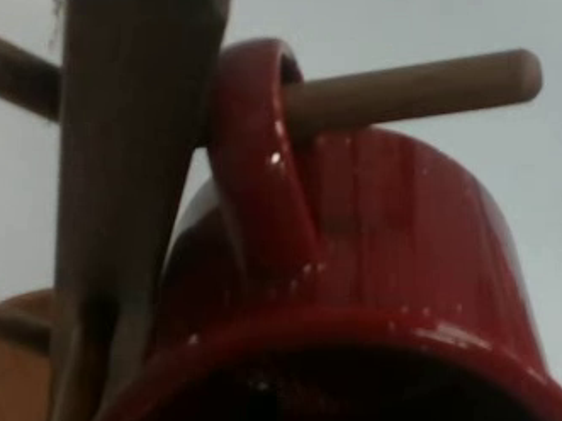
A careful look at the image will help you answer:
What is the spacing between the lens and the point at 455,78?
0.524 feet

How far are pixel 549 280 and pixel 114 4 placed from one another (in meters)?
0.413

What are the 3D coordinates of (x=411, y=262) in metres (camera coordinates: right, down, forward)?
(0.022, 0.009, 0.168)

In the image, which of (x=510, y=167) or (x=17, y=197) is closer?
(x=17, y=197)

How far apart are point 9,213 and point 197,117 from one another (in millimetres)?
334

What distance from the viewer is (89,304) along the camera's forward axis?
209mm

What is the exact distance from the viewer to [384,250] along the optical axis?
0.557 feet

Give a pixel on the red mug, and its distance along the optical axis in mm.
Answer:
(365, 333), 157 mm

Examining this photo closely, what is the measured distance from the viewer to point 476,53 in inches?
22.86

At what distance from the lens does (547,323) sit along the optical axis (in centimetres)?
50.7

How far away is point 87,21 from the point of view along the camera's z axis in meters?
0.147

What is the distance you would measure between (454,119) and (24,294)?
0.249 m

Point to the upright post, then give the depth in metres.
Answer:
(134, 80), 0.155 metres

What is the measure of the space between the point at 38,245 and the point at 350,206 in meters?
0.318

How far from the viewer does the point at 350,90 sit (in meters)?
0.163

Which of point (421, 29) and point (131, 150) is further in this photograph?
point (421, 29)

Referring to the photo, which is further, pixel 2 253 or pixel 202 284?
pixel 2 253

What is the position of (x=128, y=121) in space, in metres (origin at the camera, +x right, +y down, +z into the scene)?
(-0.024, -0.014, 0.162)

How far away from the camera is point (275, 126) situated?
160mm
